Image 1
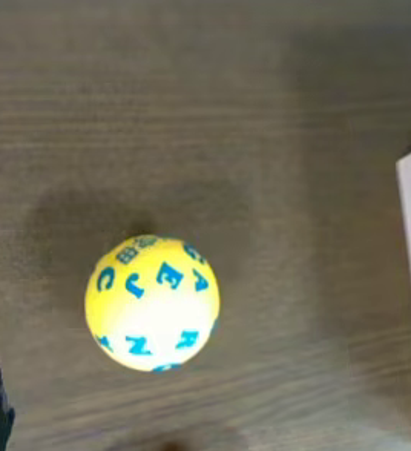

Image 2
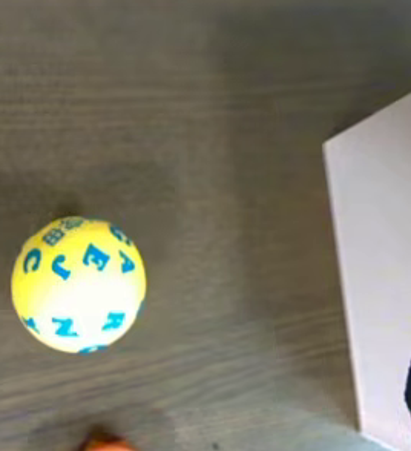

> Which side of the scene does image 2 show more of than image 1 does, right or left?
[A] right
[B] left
A
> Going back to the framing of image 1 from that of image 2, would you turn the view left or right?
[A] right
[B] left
B
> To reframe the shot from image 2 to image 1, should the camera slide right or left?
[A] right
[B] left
B
